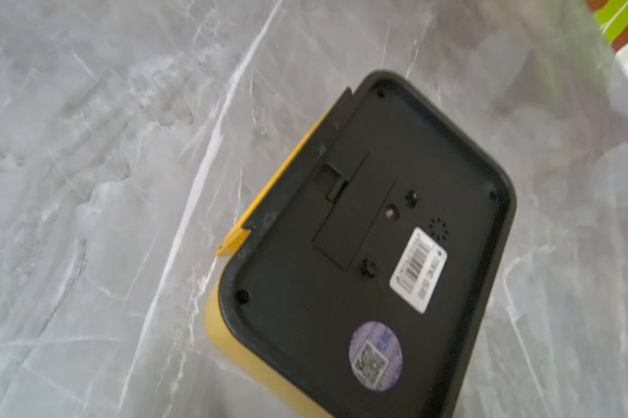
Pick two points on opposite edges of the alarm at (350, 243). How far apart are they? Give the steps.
Physical span ≈ 10.3 cm
Endpoints: (271, 184), (475, 338)
Span in pixels = √((475 - 271)² + (338 - 184)²) = 256 px
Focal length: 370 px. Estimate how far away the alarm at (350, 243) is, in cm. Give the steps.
Depth = focal length · physical span / span in pixels = 370 · 10.3 / 256 = 14.9 cm
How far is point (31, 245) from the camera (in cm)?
14.4
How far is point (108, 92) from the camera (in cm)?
17.5
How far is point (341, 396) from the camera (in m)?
0.13
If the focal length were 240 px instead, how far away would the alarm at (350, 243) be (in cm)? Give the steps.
Depth = focal length · physical span / span in pixels = 240 · 10.3 / 256 = 9.7 cm
